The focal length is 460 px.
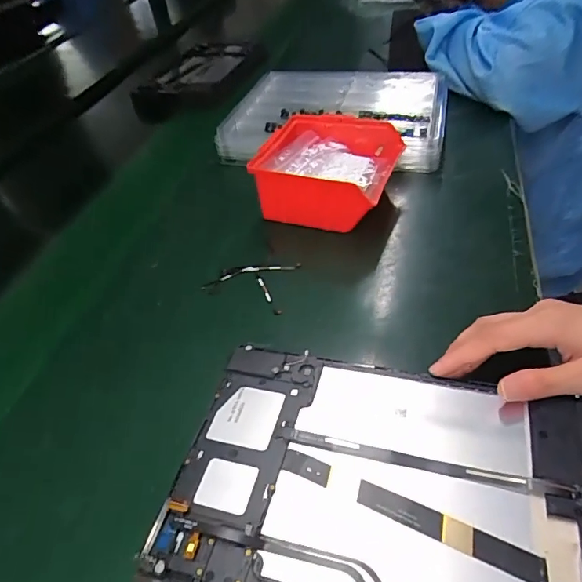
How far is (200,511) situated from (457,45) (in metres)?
0.66

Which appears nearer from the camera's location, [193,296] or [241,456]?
[241,456]

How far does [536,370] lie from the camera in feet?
0.92

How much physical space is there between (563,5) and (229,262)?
1.668ft

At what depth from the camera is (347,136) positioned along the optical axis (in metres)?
0.52

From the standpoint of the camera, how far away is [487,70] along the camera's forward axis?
0.58 meters

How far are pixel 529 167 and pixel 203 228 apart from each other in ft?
1.77

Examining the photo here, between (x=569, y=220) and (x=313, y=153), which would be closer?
(x=313, y=153)

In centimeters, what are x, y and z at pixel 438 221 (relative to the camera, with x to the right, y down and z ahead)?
(15.2, -7.1, 46.7)

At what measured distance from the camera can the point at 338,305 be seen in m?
0.41

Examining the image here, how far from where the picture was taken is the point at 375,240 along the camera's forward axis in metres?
0.47

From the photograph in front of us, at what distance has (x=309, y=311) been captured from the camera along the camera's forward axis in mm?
407

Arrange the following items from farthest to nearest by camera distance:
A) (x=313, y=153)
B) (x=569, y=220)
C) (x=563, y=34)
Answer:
1. (x=569, y=220)
2. (x=563, y=34)
3. (x=313, y=153)

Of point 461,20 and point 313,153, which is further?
point 461,20

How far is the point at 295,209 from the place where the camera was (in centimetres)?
47.0

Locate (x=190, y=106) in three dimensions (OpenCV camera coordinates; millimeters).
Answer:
(-167, -308, 770)

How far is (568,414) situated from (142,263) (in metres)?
0.39

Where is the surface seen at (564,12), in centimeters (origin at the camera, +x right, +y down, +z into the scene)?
(33.2, -33.8, 54.6)

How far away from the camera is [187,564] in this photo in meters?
0.25

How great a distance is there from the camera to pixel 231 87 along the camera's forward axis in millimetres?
787

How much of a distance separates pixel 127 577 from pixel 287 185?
0.34m

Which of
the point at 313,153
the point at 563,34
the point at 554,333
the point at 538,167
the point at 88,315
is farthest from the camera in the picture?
the point at 538,167

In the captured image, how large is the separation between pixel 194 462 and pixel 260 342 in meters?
0.12
